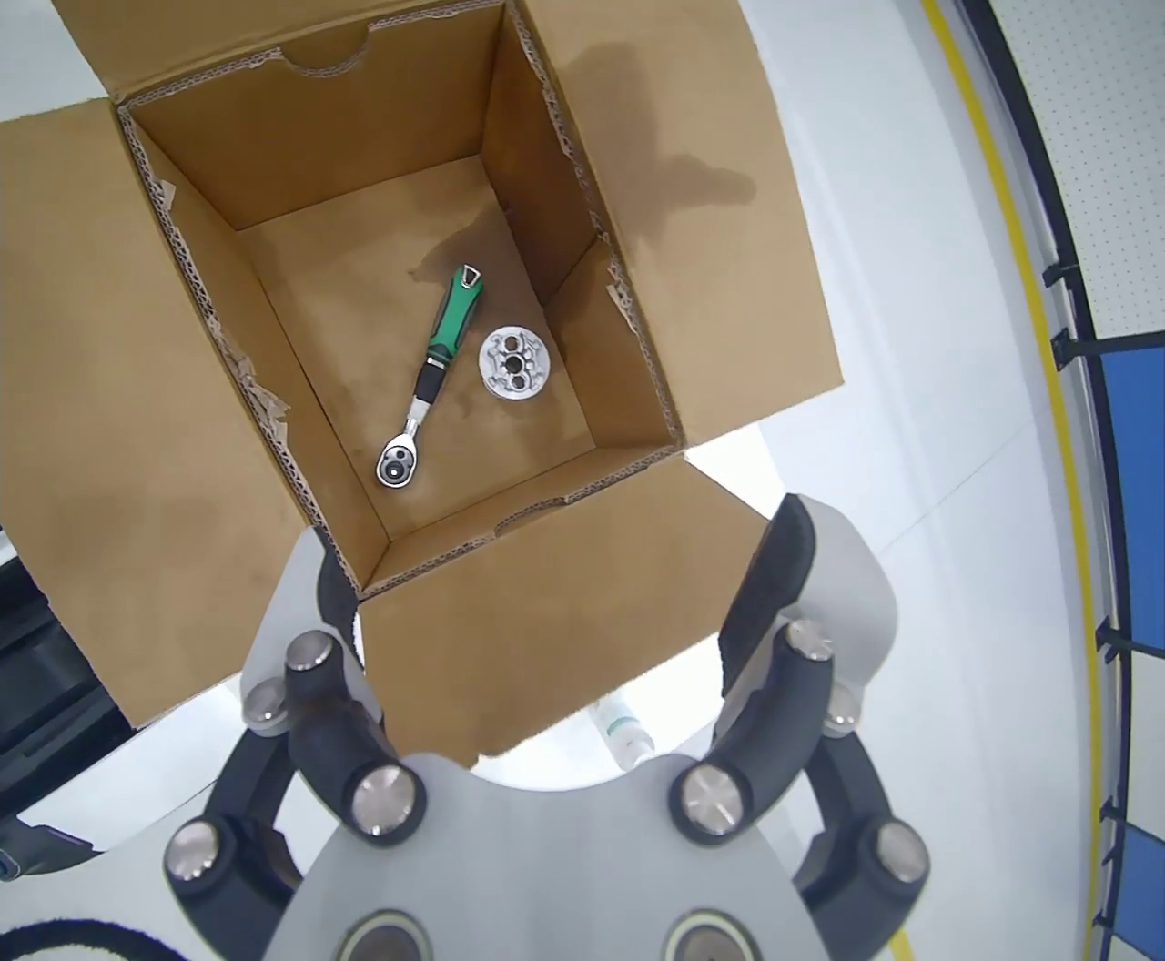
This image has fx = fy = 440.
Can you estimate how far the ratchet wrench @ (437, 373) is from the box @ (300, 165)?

~17.9 centimeters

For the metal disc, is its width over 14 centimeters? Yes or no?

no

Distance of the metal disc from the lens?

~36.8 centimeters

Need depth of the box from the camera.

~30.4 centimeters

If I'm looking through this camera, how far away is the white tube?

~40.8 centimeters

